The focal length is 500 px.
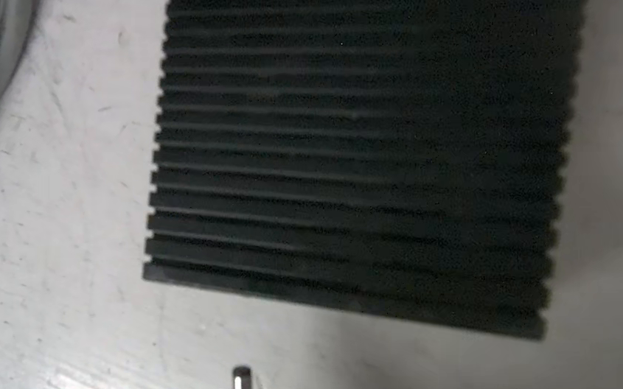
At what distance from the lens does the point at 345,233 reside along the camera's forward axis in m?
0.08

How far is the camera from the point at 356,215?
8.1 cm

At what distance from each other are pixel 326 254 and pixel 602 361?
0.186ft

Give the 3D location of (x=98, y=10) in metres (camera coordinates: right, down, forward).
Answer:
(-0.053, -0.042, 0.121)

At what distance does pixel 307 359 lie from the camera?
0.350ft

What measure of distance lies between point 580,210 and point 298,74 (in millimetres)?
58

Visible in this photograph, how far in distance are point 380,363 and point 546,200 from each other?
4.6cm

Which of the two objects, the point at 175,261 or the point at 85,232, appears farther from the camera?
the point at 85,232

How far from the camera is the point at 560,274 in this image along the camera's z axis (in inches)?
3.89

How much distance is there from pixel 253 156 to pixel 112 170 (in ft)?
0.17

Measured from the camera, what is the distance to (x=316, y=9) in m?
0.08

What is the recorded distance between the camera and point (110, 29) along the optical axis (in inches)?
4.73

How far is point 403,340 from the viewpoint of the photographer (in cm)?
10.3

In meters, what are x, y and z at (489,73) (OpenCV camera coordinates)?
(0.025, -0.016, 0.079)

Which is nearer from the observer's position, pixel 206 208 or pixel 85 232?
pixel 206 208

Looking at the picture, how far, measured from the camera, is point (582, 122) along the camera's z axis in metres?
0.10

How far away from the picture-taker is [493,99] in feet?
0.26

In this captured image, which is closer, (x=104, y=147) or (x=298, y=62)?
(x=298, y=62)

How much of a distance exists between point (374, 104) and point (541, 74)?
2.3 centimetres

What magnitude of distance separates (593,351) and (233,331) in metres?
0.07

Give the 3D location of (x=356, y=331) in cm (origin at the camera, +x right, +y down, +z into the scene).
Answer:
(0.9, 2.8, 10.5)
